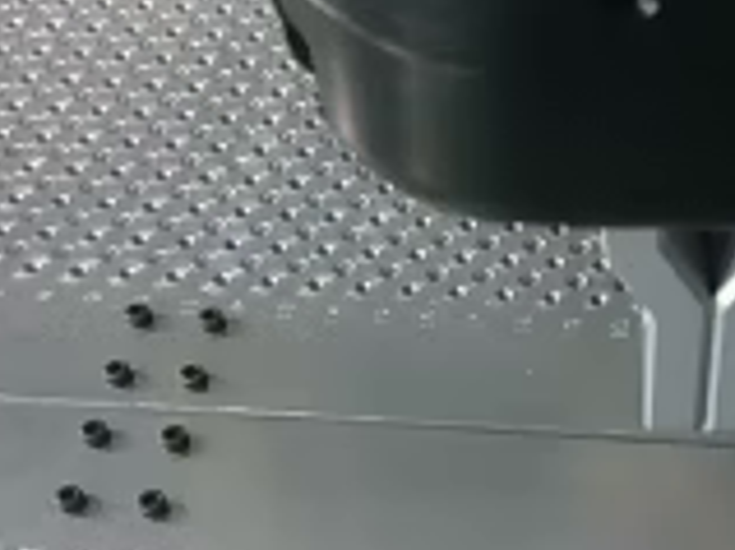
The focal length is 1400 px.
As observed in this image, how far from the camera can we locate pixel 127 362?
0.58 metres

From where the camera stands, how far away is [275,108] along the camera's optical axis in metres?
0.68

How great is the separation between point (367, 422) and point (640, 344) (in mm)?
115

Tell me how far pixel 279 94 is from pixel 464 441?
226 mm

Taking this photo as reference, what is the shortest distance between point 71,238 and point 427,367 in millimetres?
173

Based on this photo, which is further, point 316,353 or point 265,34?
point 265,34

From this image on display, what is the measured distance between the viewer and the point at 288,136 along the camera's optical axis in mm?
669

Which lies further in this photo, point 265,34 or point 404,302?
point 265,34

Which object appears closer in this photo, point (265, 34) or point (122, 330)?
point (122, 330)

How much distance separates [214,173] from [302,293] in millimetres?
87

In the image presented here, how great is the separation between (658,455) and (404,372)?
0.356 ft

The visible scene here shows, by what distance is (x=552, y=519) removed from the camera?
51.1cm

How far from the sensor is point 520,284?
0.59 metres

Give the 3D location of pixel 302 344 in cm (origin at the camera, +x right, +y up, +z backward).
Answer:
(-2.6, -2.8, -58.2)

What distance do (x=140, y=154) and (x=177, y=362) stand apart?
0.422 ft

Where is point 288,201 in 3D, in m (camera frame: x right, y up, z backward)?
(-0.034, 0.033, -0.639)

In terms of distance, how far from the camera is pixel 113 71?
0.71 metres

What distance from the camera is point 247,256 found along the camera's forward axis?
2.028 feet

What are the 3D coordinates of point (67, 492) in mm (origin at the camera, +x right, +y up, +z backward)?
(-110, -81, -541)

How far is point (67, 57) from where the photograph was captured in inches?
28.39

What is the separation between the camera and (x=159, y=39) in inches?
28.61
